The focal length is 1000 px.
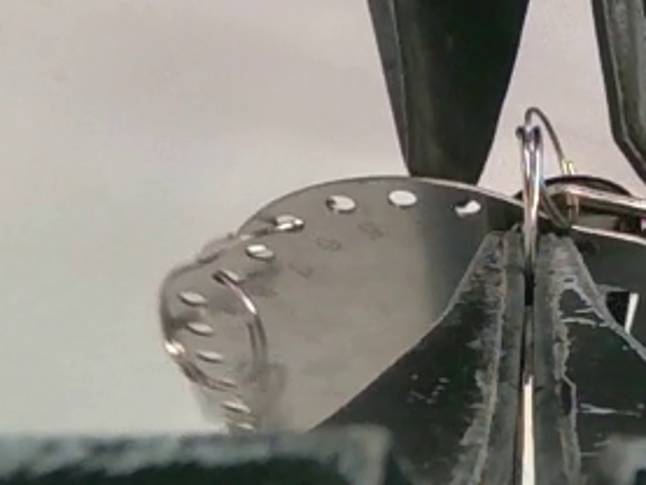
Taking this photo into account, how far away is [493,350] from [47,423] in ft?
1.718

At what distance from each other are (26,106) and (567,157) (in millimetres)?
385

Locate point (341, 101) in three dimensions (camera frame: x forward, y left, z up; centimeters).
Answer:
(73.6, -1.5, 10.3)

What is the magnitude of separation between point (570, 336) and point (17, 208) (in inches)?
25.10

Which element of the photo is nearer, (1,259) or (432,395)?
(432,395)

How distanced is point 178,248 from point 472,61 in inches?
19.83

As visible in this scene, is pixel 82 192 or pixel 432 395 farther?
pixel 82 192

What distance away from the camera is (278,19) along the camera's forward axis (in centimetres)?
80.6

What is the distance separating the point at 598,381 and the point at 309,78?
0.681 metres

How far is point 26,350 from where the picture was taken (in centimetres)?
62.5

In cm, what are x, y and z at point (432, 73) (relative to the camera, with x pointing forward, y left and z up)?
(16.2, -1.8, 2.7)

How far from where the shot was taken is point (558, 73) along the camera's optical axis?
72.7 cm

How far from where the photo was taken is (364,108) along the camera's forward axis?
728mm

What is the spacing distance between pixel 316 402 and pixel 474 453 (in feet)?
0.330

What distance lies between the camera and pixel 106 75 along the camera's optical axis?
778 mm

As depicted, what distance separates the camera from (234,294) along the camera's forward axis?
0.540ft

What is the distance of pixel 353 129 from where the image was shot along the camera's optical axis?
2.345ft

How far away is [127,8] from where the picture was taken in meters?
0.831

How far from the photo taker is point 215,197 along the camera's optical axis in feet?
2.252

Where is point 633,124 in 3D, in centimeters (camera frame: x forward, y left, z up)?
(13.5, -4.3, 1.6)
